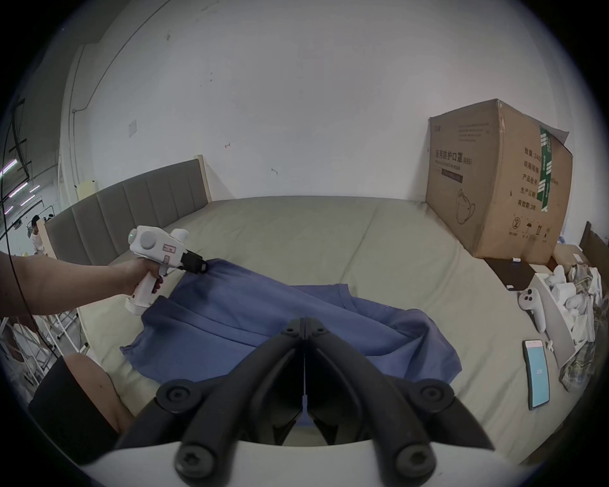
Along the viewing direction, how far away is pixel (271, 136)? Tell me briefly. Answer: Pixel (271, 136) sits 98.7 cm from the camera.
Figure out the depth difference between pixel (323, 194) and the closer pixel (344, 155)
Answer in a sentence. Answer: Along the optical axis, pixel (323, 194) lies beyond pixel (344, 155) by 14.8 cm.
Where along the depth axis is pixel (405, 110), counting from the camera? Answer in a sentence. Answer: The estimated depth of pixel (405, 110) from the camera is 71.5 cm.
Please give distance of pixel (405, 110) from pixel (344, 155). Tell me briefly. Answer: Between pixel (405, 110) and pixel (344, 155), the distance is 44.7 cm.
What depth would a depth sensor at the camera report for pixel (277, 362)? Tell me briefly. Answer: The z-distance from the camera to pixel (277, 362) is 6.8 cm.
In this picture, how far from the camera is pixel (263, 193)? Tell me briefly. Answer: The range from the camera to pixel (263, 193) is 118.5 cm.
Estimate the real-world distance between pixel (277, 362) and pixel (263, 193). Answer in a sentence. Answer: A straight line from pixel (277, 362) to pixel (263, 193) would be 121.4 cm long.
